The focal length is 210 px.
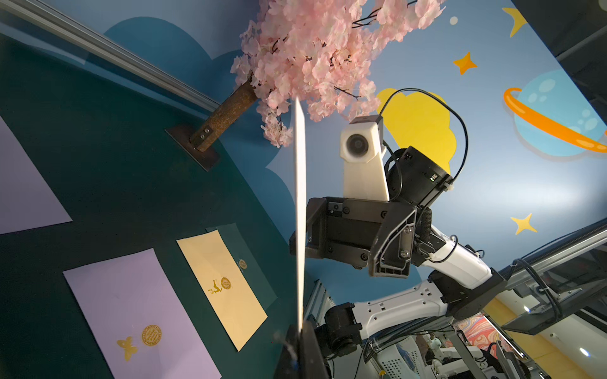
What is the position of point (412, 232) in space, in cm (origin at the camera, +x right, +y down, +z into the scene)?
(11.3, 2.5, 21.1)

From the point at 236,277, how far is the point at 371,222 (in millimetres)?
345

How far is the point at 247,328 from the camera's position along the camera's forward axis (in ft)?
1.35

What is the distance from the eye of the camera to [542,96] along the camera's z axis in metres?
0.58

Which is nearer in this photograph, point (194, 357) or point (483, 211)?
point (194, 357)

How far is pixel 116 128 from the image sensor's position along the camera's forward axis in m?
0.42

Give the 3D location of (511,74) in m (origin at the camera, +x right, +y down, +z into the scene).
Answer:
(0.589, -0.345, 0.591)

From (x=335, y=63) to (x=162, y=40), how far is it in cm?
41.3

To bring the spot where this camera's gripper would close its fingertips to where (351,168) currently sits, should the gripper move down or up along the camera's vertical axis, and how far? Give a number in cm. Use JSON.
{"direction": "up", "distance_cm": 8.9}

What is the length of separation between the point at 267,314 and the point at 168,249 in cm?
25.0

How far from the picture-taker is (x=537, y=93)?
1.902 ft

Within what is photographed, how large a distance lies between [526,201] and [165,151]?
39.05 inches

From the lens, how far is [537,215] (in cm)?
61.4

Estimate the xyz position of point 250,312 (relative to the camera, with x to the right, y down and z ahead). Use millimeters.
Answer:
(-101, 204, 440)

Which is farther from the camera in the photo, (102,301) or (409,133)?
(409,133)

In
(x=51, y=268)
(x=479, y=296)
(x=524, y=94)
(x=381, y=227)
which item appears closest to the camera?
(x=381, y=227)

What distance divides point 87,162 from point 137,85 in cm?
30.7

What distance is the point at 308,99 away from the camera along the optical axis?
0.54 metres

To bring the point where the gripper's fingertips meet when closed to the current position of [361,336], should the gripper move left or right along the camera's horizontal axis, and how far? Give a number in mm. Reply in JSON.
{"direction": "right", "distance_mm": 137}

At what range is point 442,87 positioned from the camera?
63.8 centimetres

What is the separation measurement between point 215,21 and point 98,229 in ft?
1.77

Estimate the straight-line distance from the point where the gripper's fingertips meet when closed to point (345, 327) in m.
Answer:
0.44

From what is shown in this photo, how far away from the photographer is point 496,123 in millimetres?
614

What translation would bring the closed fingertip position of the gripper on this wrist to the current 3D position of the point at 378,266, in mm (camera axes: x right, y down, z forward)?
(79, 5, 116)

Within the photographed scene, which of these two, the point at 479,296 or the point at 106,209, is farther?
the point at 479,296

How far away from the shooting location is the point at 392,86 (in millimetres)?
671

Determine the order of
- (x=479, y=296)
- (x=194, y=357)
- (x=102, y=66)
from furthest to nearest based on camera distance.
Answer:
(x=102, y=66) → (x=479, y=296) → (x=194, y=357)
